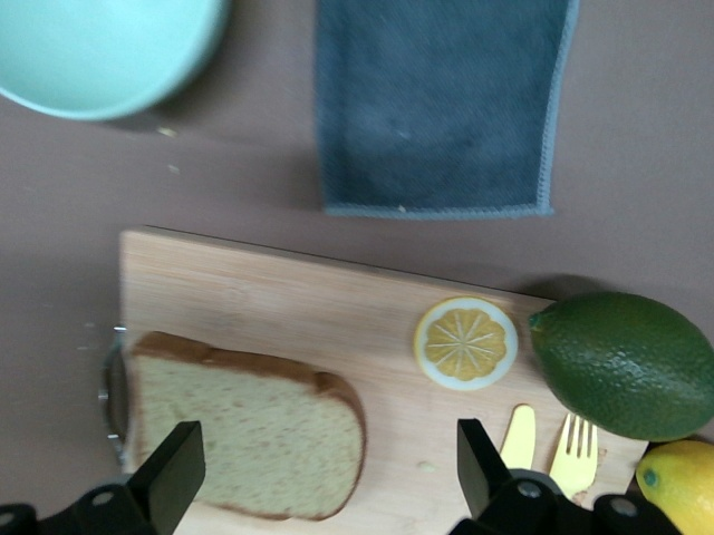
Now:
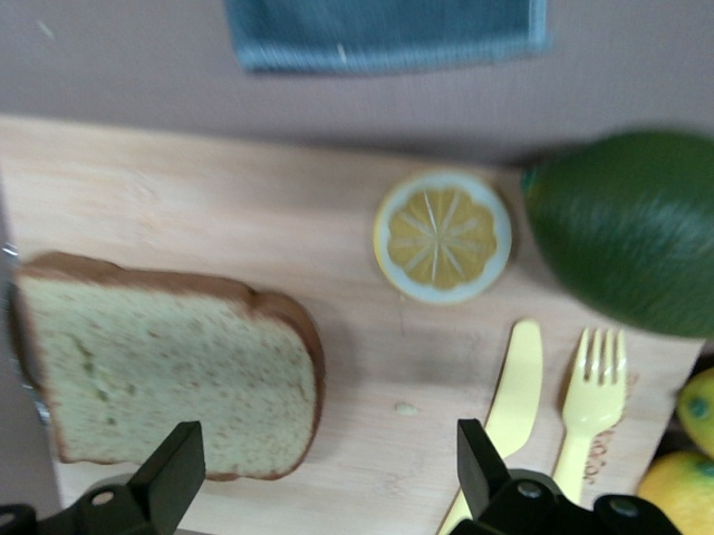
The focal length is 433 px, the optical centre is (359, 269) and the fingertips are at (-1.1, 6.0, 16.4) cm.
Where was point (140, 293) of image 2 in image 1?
[231, 373]
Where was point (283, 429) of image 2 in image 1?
[331, 481]
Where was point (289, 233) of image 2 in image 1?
[348, 331]
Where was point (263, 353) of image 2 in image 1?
[323, 423]
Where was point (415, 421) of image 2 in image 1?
[433, 477]
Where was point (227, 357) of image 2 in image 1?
[293, 424]
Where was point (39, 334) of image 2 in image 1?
[144, 399]
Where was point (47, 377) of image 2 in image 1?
[144, 432]
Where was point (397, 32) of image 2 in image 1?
[443, 199]
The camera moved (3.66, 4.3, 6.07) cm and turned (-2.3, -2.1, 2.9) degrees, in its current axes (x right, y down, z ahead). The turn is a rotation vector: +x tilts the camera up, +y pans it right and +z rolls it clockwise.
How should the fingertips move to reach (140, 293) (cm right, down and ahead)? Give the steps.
In image 1: (231, 373)
Lens distortion: small
Corrected for the turn = (231, 373) rotated by (2.3, 2.1, -2.9) degrees = (254, 360)
Shift in x = 254 − 140 = 114 px
Pixels from centre = 254 − 359 = -105 px
Depth = (focal length × move right − pixels from centre × move ahead) ÷ shift = (433 × 3.66 − (-105) × 6.07) ÷ 114 = (1584.78 − (-637.35)) ÷ 114 = 2222.13 ÷ 114 = 19.5 cm
Right of the camera = (x − centre x) × depth ÷ focal length = (140 − 359) × 19.5 ÷ 433 = -9.9 cm
Down from the camera = (y − centre y) × depth ÷ focal length = (293 − 269) × 19.5 ÷ 433 = 1.1 cm
From the fingertips = (right, down, depth) − fingertips = (-9.9, 1.1, 19.5) − (-1.1, 6.0, 16.4) = (-8.8, -4.9, 3.1) cm
Between the fingers? no
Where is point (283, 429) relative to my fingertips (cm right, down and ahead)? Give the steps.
In image 1: (331, 481)
Lens distortion: small
Corrected for the turn = (331, 481) rotated by (2.3, 2.1, -2.9) degrees = (357, 460)
Shift in x = 357 − 283 = 74 px
Pixels from centre = 357 − 359 = -2 px
Depth = (focal length × move right − pixels from centre × move ahead) ÷ shift = (433 × 3.66 − (-2) × 6.07) ÷ 74 = (1584.78 − (-12.14)) ÷ 74 = 1596.92 ÷ 74 = 21.6 cm
Right of the camera = (x − centre x) × depth ÷ focal length = (283 − 359) × 21.6 ÷ 433 = -3.8 cm
Down from the camera = (y − centre y) × depth ÷ focal length = (429 − 269) × 21.6 ÷ 433 = 8.0 cm
From the fingertips = (right, down, depth) − fingertips = (-3.8, 8.0, 21.6) − (-1.1, 6.0, 16.4) = (-2.7, 2.0, 5.2) cm
Between the fingers? no
